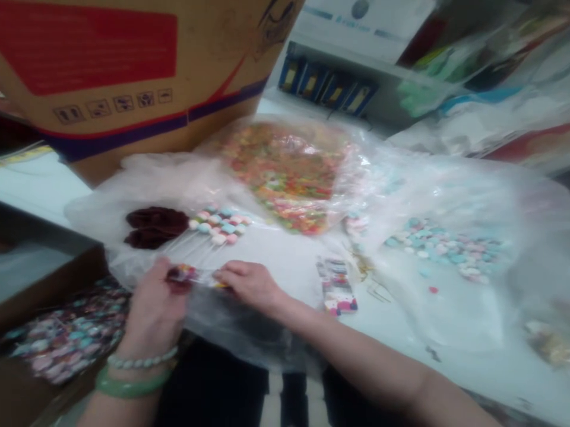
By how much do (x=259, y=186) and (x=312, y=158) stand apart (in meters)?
0.23

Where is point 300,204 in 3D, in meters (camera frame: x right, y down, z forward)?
(0.040, -0.034, 0.519)

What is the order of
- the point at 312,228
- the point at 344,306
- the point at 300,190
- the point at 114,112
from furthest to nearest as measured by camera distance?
the point at 300,190 > the point at 312,228 > the point at 344,306 > the point at 114,112

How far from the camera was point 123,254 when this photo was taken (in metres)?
0.33

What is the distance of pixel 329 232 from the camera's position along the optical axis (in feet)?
1.72

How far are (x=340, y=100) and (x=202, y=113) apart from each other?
0.98m

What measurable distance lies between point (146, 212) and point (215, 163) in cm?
22.1

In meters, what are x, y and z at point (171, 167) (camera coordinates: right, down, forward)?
(-0.250, -0.135, 0.395)

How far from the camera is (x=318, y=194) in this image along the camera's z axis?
1.939 ft

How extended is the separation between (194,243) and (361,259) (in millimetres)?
405

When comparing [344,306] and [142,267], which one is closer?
[142,267]

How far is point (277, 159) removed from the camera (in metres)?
0.63

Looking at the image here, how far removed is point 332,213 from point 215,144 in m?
0.41

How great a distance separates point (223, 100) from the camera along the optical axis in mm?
500

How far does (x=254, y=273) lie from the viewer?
263 millimetres

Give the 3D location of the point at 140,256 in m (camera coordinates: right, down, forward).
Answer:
(-0.268, 0.105, 0.322)

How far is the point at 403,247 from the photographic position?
0.56m

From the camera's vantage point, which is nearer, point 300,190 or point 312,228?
point 312,228

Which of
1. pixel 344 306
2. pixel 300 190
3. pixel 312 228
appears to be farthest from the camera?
pixel 300 190

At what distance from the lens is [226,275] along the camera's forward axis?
27.2 cm

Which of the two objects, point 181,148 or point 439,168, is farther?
point 439,168

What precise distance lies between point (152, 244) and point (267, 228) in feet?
0.82

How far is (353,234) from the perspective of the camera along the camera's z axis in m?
0.54
